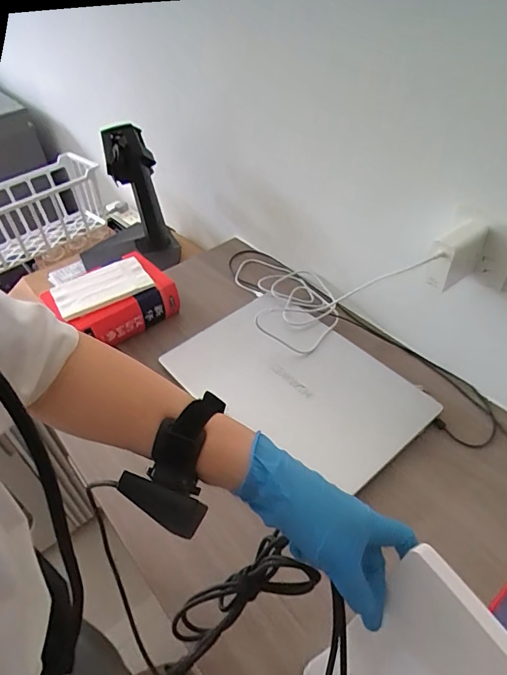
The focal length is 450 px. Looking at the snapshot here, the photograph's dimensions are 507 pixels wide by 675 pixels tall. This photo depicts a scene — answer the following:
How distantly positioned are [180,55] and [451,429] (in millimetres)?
791

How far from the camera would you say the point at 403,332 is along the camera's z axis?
2.345 ft

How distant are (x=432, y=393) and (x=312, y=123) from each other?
409mm

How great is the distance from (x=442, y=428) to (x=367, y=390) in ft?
0.368

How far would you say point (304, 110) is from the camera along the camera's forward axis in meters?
0.549

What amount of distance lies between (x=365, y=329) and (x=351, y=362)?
8.1 centimetres

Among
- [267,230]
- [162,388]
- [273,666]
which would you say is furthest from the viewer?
[267,230]

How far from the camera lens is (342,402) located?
25.05 inches

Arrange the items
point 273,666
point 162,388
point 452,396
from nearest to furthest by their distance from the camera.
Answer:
point 162,388 < point 273,666 < point 452,396

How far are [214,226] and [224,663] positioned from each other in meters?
0.814

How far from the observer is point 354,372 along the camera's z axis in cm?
66.8

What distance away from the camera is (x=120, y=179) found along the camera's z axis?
0.864 m

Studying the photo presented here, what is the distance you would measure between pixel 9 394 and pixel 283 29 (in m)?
0.507

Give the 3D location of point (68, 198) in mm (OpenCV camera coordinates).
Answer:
(-489, -367, 1186)

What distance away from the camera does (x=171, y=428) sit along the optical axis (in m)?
0.335

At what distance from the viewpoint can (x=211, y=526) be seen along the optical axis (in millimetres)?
530

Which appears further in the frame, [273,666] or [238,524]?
[238,524]

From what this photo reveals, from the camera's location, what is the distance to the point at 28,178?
1164 mm

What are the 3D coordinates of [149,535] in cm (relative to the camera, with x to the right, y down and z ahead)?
(-12.3, 23.2, 52.7)

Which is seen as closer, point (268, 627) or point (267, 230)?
point (268, 627)

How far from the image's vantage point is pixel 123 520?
536 mm

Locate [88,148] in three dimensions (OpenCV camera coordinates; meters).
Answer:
(-0.487, -0.558, 1.326)
